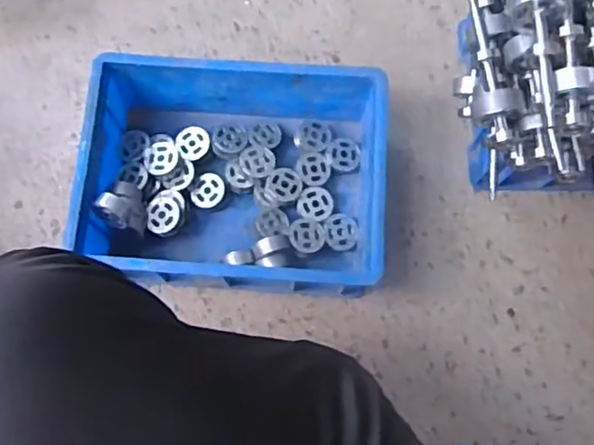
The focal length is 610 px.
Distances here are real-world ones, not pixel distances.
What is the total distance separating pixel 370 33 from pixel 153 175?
43.6cm

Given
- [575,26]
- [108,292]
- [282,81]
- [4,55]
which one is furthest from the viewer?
[4,55]

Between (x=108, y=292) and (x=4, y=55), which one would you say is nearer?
(x=108, y=292)

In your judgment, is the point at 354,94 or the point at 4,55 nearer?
the point at 354,94

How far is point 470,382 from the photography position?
873mm

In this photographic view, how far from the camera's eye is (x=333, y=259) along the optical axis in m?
0.898

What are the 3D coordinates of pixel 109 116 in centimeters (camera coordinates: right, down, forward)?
(-27.4, -15.6, 87.1)

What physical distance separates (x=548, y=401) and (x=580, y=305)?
14.9 cm

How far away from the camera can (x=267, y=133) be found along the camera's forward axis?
931mm

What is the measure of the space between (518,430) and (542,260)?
0.809 feet

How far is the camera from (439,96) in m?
0.977

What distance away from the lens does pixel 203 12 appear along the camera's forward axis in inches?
40.14

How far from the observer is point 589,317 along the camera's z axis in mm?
909

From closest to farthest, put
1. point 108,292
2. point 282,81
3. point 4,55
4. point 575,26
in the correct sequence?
1. point 108,292
2. point 575,26
3. point 282,81
4. point 4,55

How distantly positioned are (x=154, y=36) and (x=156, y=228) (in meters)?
0.346

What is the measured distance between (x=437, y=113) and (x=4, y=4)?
0.757 meters

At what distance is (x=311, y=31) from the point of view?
101.3 centimetres

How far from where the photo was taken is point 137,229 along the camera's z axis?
0.849 metres

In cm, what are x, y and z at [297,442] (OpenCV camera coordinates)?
(0.0, 15.2, 41.9)

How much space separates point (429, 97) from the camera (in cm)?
97.5

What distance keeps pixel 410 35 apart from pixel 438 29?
0.053 m

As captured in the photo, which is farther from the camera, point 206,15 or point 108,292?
point 206,15

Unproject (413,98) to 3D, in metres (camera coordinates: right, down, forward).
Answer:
(0.185, -0.198, 0.974)
